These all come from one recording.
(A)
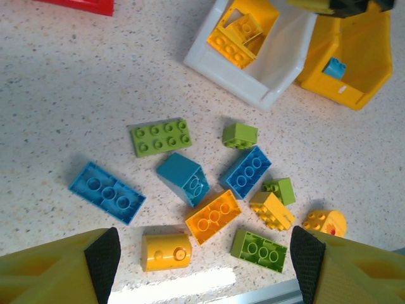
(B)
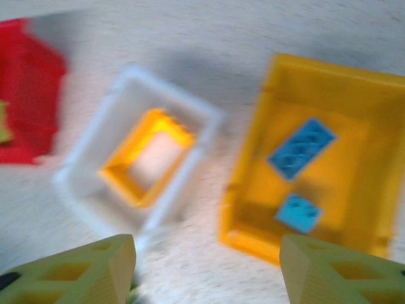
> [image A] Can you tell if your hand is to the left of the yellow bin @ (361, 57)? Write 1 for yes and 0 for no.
1
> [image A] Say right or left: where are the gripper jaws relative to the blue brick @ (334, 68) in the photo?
Left
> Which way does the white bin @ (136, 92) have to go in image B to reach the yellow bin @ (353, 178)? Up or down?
Down
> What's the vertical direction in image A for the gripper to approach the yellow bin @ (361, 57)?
Up
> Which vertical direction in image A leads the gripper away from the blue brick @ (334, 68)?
Down
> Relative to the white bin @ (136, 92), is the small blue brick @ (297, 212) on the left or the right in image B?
Right
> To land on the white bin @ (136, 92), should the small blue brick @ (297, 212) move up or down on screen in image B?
Up
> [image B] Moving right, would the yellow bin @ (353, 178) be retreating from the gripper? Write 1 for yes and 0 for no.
1
